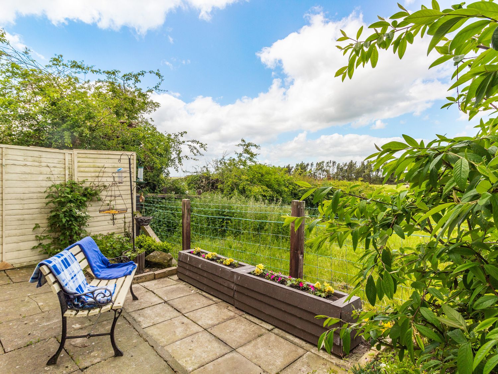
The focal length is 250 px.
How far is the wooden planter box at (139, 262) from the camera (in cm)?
428.9
